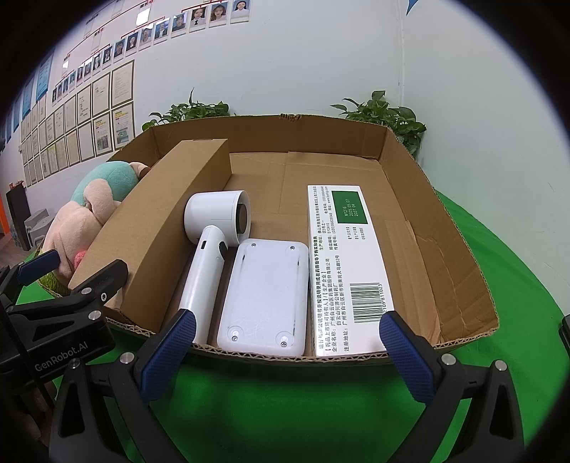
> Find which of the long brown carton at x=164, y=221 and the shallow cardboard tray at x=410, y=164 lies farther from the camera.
The shallow cardboard tray.
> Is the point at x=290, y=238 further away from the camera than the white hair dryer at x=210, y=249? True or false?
True.
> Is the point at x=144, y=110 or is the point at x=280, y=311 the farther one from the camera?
The point at x=144, y=110.
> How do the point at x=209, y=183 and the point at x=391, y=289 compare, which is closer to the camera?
The point at x=391, y=289.
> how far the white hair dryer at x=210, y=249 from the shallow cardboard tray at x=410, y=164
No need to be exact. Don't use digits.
Twenty-seven centimetres.
